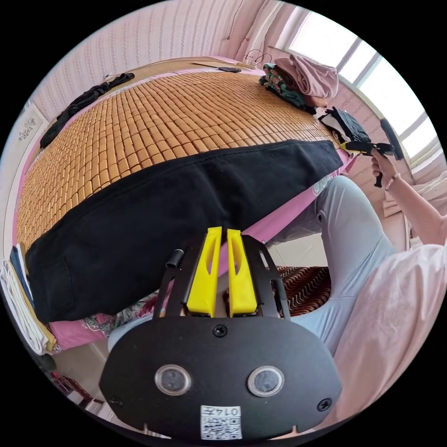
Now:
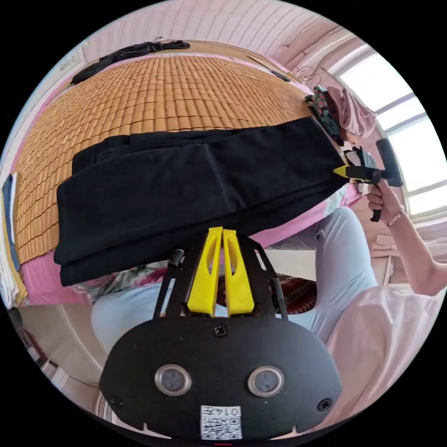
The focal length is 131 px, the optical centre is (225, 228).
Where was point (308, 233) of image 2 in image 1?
[309, 216]
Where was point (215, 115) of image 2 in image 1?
[161, 138]
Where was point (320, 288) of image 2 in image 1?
[333, 276]
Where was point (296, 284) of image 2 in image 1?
[309, 275]
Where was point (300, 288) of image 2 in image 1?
[313, 279]
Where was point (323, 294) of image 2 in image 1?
[337, 282]
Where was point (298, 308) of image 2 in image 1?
[313, 304]
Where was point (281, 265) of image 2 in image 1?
[297, 255]
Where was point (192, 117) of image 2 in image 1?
[140, 151]
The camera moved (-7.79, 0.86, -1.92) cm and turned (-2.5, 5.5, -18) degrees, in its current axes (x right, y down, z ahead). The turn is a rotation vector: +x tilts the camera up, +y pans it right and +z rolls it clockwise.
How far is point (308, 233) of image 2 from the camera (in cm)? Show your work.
In image 1: (309, 216)
Lens distortion: too large to triangulate
Estimated depth ~ 49.9 cm
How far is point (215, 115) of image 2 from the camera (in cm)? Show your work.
In image 1: (161, 138)
Lens distortion: too large to triangulate
Estimated depth ~ 25.2 cm
